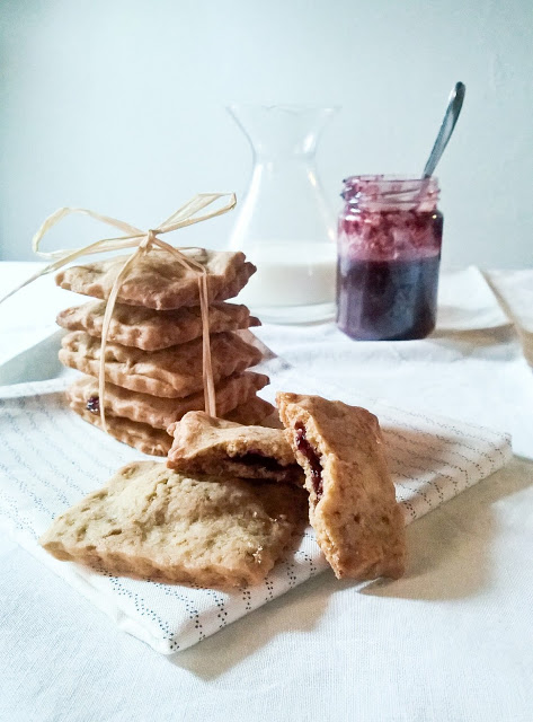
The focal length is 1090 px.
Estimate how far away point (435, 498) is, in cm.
45.8
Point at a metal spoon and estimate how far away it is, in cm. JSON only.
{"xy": [445, 128], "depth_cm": 62.8}
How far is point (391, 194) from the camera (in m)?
0.630
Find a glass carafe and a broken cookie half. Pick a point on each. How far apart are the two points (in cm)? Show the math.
Glass carafe: at (286, 216), depth: about 70.1 cm
Broken cookie half: at (346, 485), depth: about 41.5 cm
Gap across the image: about 14.1 cm
Depth gap = 70.1 - 41.5 = 28.6 cm
Distance = sqrt(gap across the image^2 + depth gap^2) = sqrt(14.1^2 + 28.6^2) = 31.9 cm
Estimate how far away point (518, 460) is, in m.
0.499
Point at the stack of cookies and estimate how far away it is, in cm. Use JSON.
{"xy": [161, 344], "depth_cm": 49.8}
